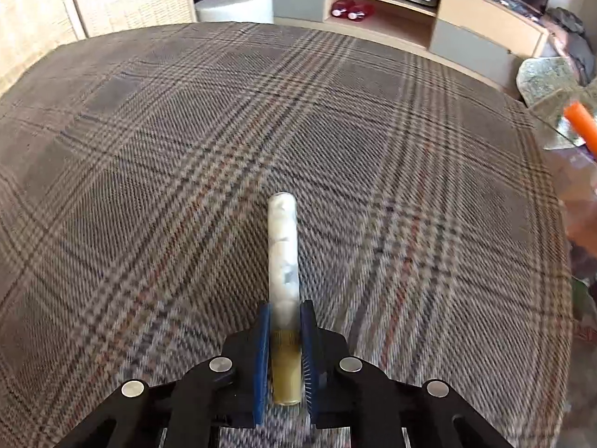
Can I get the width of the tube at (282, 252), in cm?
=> Looks like 1.4 cm.
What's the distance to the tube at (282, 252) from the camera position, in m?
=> Around 0.130 m.
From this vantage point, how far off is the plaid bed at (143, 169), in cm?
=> Depth: 17.6 cm.
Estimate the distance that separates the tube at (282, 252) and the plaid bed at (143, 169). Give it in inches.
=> 4.7 in or so.
